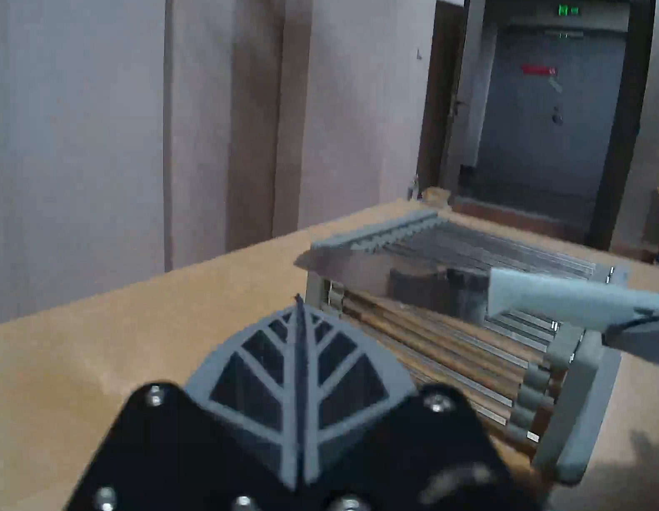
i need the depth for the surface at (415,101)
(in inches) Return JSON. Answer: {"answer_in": 131.3}
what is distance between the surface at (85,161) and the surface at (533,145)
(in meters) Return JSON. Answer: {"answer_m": 5.371}
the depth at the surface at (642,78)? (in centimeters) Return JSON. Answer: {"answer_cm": 245.5}
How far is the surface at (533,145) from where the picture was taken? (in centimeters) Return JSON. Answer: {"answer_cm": 513.0}
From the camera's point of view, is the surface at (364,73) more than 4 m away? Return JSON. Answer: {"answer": false}
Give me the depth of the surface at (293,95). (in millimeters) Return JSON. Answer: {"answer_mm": 1971}
